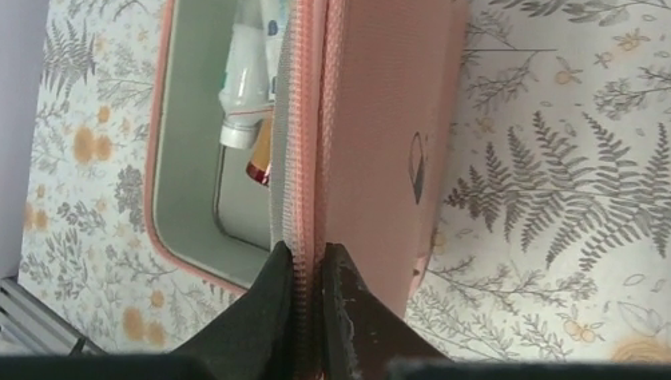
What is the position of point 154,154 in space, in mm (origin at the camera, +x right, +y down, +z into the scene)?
(-152, -30, 476)

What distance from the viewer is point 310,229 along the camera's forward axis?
123 millimetres

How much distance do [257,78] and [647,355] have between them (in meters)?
0.328

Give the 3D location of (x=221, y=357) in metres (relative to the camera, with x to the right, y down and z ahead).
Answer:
(-0.015, 0.021, 0.074)

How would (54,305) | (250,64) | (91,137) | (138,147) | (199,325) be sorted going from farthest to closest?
(54,305) > (91,137) > (138,147) > (199,325) > (250,64)

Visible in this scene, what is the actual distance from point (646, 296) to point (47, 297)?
27.13 inches

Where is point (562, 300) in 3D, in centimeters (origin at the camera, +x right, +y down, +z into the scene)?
(14.6, 7.1, 38.0)

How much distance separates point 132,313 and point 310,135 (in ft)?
1.912

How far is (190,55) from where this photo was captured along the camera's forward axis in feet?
1.546

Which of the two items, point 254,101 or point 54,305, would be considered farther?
point 54,305

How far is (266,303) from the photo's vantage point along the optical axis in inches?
3.83

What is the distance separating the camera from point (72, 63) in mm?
685

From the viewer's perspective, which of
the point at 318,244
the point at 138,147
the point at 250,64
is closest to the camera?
the point at 318,244

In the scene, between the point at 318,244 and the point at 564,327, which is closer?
the point at 318,244

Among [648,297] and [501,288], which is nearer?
[648,297]

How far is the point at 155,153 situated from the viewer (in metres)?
0.476

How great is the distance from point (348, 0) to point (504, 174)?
29.6cm

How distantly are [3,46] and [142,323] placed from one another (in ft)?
1.333

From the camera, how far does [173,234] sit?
482 millimetres

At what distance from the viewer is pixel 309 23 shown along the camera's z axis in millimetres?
117

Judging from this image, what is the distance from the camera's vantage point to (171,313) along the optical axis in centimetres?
60.0

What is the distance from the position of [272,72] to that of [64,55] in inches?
15.05

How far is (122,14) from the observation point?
2.051 ft
